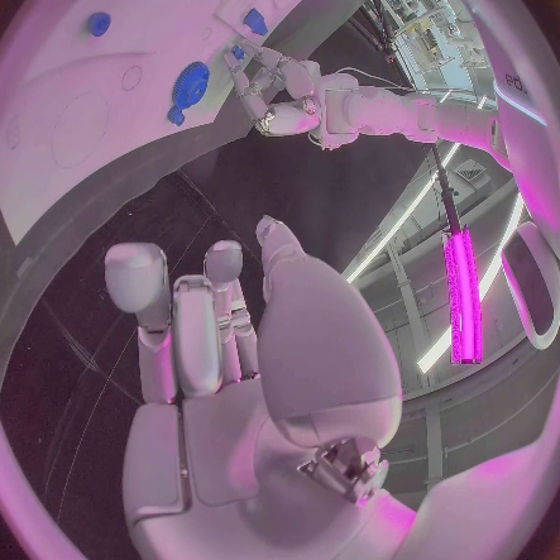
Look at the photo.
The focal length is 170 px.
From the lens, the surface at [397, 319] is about 2242mm away.
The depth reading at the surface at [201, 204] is 815mm.
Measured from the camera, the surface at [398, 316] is 2232mm away.
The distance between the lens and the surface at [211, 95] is 222mm.
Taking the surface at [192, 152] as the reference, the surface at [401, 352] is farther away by 1646mm.
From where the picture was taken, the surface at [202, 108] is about 232mm away.
